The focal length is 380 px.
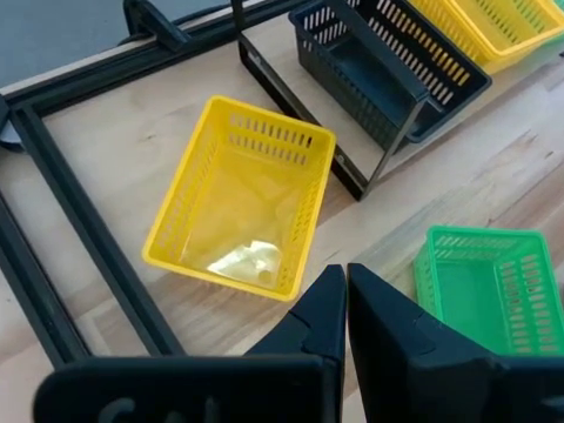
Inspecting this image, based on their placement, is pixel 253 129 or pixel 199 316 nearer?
pixel 199 316

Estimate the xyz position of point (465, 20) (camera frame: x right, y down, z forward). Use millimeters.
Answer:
(168, -174, 335)

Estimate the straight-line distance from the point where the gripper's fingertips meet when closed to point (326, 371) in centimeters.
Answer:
7.5

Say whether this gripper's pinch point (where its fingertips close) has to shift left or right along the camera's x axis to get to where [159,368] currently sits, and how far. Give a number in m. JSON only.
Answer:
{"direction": "left", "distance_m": 0.029}

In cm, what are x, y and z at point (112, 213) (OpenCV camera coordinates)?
(-14.6, 0.2, 33.9)

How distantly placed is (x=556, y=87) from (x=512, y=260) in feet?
0.94

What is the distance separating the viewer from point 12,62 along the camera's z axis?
4.524 ft

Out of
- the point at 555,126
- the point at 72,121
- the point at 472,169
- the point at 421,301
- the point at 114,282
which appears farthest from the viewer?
the point at 555,126

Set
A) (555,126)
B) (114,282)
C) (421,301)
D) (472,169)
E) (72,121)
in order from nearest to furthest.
(114,282)
(421,301)
(72,121)
(472,169)
(555,126)

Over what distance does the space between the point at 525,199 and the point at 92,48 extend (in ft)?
5.01

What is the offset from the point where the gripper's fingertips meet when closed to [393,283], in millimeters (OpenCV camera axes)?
(85, 47, 239)

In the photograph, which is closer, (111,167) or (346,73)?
(346,73)

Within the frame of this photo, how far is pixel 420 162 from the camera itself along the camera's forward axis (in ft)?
1.31

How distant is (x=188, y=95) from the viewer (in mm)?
391

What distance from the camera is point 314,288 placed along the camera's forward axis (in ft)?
0.28

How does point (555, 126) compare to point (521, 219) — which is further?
point (555, 126)

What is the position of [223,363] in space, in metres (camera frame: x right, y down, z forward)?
(-0.005, 0.014, 0.036)

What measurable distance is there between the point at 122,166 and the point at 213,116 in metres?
0.10

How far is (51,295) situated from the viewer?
291 mm

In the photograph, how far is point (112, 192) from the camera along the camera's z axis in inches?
13.62

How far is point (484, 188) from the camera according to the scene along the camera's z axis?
40.0cm

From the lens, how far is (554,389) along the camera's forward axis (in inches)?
1.32

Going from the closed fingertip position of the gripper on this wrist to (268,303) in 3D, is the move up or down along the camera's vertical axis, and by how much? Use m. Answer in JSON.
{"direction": "down", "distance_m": 0.059}

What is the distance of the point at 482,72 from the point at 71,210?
1.206 ft

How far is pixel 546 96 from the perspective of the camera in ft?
1.53

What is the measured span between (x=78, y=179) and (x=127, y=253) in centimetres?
8.2

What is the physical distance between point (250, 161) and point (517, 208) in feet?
0.96
